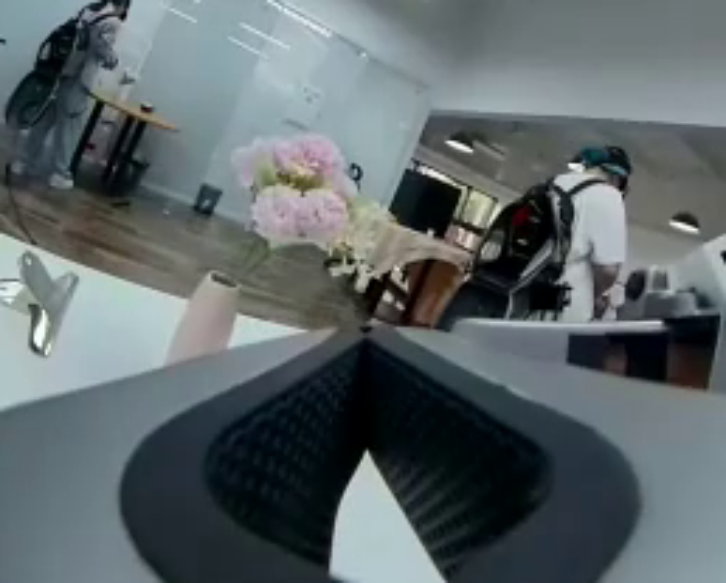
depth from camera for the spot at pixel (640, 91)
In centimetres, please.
Approximately 258.5 centimetres.
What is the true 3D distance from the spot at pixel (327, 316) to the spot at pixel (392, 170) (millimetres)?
Approximately 2519 millimetres.
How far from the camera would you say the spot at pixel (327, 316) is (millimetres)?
Approximately 3202 millimetres.
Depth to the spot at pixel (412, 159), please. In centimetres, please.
Approximately 517.3 centimetres.
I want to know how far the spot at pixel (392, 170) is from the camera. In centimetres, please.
Approximately 502.4 centimetres.
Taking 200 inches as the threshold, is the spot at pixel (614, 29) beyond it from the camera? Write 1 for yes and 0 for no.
0
